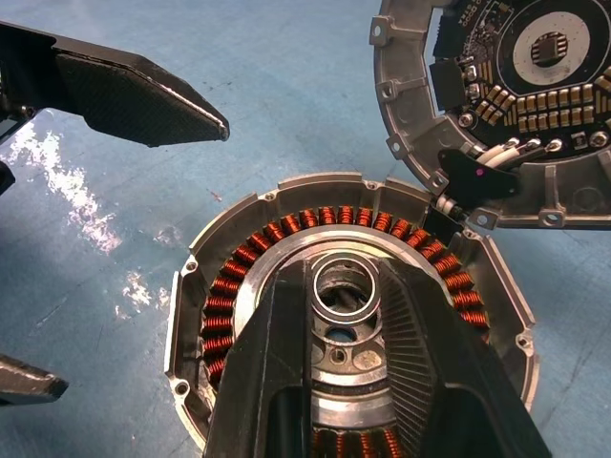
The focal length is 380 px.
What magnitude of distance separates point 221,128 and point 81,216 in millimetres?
93

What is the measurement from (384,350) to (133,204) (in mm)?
125

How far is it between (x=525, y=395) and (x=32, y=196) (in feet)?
0.656

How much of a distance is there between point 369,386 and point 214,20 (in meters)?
0.276

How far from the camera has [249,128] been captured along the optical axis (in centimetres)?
19.4

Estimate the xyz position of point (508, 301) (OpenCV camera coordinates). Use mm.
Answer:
(54, 18, 98)

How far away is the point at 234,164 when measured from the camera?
7.01 inches

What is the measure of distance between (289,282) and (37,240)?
0.128 metres

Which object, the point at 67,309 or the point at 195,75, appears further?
the point at 195,75

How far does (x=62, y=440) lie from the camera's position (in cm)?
10.9

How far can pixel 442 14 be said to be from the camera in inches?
3.99

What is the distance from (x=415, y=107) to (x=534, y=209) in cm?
4.4

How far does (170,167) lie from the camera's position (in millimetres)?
178

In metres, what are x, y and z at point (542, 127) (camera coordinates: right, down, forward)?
(0.061, -0.027, 0.094)

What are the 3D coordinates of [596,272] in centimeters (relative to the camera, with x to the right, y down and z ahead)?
(10.9, 1.4, 13.8)

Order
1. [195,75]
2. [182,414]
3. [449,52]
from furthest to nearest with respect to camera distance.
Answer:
1. [195,75]
2. [449,52]
3. [182,414]

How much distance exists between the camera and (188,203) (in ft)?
0.538

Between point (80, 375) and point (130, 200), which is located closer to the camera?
point (80, 375)

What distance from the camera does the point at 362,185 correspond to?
0.126 m

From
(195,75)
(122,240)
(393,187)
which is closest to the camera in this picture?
(393,187)

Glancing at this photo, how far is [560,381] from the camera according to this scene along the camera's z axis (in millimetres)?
116

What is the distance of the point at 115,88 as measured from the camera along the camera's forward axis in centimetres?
10.9

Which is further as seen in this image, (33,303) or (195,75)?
(195,75)
